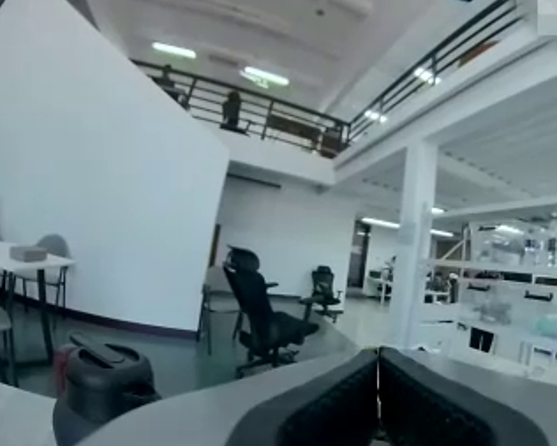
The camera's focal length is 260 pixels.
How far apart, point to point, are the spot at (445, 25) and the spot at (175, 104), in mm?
4513 millimetres.

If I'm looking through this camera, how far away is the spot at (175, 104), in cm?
284.2 centimetres.

